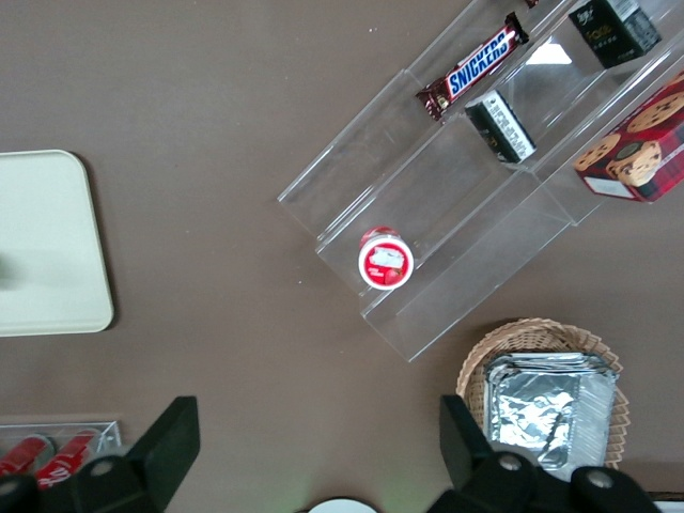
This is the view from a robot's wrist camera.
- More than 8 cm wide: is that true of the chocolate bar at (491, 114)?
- no
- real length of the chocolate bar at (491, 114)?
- It measures roughly 7.6 cm.
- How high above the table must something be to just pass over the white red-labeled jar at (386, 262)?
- Its top is 17.4 cm up.
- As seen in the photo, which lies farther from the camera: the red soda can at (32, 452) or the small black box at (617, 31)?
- The red soda can, by depth.
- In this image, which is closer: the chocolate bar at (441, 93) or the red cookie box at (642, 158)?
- The nearer one is the red cookie box.
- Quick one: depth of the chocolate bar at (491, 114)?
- 40.2 cm or so.
